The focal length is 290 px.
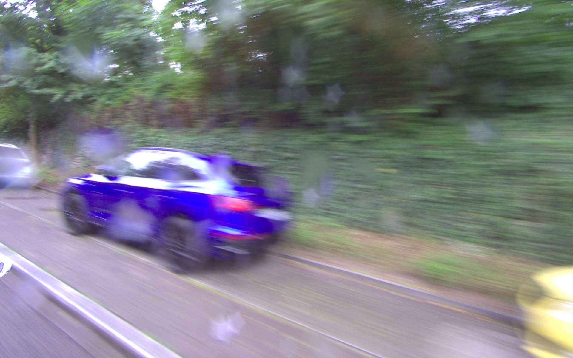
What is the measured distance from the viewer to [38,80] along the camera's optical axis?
37.0 ft

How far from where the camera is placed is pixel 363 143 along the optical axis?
618cm

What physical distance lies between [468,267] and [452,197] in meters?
1.28

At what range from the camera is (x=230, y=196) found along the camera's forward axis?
3.66 meters

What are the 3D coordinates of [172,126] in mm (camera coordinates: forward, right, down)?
(9680, -3806, -1925)

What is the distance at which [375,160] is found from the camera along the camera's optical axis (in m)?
5.96

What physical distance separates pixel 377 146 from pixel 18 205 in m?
8.93

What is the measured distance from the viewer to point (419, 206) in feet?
18.1

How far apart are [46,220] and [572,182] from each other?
9.58 m

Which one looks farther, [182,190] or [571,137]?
[571,137]

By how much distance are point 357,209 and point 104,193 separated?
4656 millimetres

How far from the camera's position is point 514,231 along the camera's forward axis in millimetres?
4664

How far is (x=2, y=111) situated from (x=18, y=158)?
7837 mm

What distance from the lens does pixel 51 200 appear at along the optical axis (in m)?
9.03

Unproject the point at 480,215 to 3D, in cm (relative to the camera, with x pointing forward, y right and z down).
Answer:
(495, 324, 47)

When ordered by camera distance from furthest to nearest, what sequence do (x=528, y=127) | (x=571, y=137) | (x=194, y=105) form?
(x=194, y=105) → (x=528, y=127) → (x=571, y=137)

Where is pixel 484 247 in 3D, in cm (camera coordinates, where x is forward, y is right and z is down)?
(492, 328, 96)

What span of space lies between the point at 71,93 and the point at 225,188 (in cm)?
1345

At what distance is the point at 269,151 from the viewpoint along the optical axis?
721cm

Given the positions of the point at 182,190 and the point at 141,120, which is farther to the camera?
the point at 141,120

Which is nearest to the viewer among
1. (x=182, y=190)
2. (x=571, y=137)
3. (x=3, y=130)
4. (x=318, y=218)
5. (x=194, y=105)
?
(x=182, y=190)

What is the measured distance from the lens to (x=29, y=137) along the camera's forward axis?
15084 mm

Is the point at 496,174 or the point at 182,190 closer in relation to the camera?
the point at 182,190
